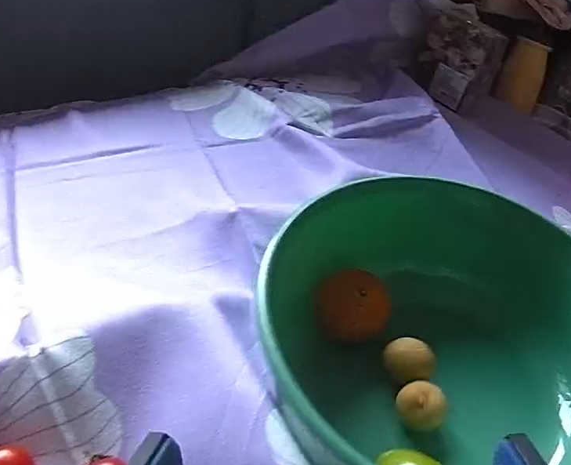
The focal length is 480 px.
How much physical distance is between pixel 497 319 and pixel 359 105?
272mm

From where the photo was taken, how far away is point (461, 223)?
0.285m

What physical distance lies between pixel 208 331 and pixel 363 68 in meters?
0.469

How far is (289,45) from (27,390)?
18.88 inches

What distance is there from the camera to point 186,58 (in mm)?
541

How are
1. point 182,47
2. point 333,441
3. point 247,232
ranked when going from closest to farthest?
point 333,441
point 247,232
point 182,47

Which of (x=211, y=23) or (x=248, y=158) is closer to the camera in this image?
(x=248, y=158)

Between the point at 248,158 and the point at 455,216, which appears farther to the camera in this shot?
the point at 248,158

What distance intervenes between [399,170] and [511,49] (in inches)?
15.28

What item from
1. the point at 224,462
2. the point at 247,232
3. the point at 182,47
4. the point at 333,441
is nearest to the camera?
the point at 333,441

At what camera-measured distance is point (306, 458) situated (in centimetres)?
18.5

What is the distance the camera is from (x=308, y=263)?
0.251 meters

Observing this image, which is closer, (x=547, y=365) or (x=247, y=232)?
(x=547, y=365)

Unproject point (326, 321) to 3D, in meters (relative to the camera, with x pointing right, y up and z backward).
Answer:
(0.022, -0.049, -0.260)

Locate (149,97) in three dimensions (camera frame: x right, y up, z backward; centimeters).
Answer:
(-14.9, 15.0, -49.8)

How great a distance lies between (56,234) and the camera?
0.313 meters

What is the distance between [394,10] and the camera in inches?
22.15

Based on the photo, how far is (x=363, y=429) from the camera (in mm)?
227

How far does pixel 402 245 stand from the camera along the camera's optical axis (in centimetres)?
29.0

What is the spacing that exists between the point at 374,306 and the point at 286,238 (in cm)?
6.9

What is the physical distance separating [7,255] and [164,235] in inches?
4.35

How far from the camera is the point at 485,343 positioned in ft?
0.906

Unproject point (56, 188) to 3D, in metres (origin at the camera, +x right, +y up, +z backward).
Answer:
(-0.184, 0.041, -0.354)
